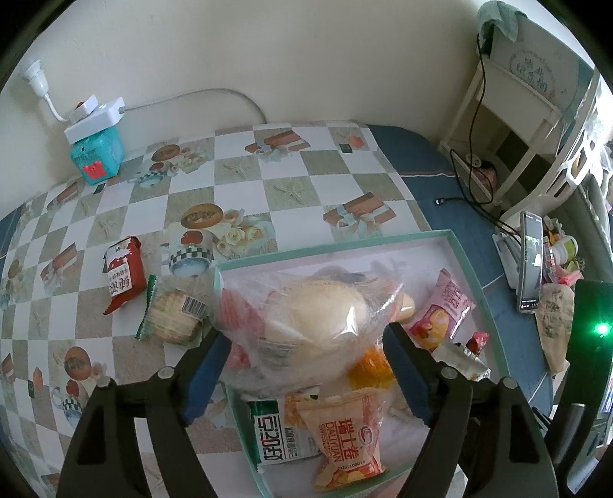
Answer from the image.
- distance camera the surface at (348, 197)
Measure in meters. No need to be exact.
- Estimated at 0.31 m.
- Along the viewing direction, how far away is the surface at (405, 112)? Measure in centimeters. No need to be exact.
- The depth is 42 cm.
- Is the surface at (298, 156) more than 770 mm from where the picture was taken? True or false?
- false
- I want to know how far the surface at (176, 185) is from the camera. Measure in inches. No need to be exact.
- 11 in, roughly.
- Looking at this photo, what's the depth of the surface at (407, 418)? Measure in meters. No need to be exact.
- I'd estimate 0.18 m.
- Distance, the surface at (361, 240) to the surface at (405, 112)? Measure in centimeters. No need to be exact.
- About 40 cm apart.
